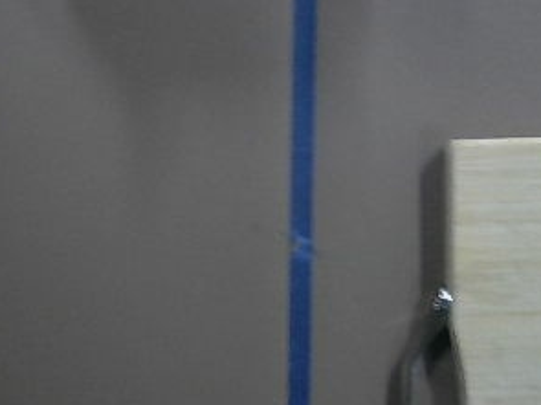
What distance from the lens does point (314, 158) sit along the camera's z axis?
13.89 inches

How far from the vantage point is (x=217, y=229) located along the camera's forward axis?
356 mm

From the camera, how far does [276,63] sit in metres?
0.351

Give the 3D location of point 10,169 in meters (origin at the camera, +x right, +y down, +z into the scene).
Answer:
(-0.104, -0.013, 0.358)

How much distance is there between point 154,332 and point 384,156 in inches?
4.70

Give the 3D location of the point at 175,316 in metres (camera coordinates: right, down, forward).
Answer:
(-0.039, 0.047, 0.359)

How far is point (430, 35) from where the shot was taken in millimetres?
347

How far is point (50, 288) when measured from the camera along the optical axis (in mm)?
360

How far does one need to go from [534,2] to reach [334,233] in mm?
127

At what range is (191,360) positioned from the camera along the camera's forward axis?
36.0cm

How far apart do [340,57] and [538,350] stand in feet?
0.475

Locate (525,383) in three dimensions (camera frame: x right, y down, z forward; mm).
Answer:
(103, 74, 339)

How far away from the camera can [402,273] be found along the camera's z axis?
1.161 ft

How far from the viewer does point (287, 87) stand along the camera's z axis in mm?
351

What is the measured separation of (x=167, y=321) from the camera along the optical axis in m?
0.359

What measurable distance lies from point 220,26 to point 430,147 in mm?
99

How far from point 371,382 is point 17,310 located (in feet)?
0.486

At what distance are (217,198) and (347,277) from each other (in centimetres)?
6.3
